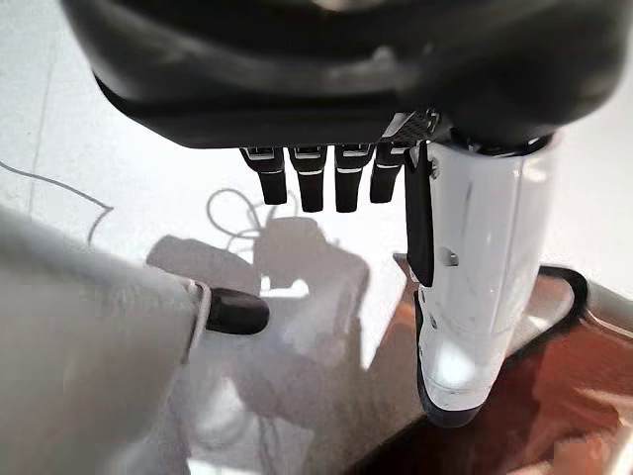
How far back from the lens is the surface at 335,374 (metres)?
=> 0.477 m.
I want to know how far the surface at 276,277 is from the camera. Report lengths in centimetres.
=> 48.7 cm.
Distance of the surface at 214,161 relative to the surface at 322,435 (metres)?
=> 0.440 m.
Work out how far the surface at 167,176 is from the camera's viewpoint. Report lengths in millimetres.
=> 488 mm.
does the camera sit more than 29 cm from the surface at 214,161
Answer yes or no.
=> Yes.
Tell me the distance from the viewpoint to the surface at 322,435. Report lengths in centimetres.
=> 45.8 cm.
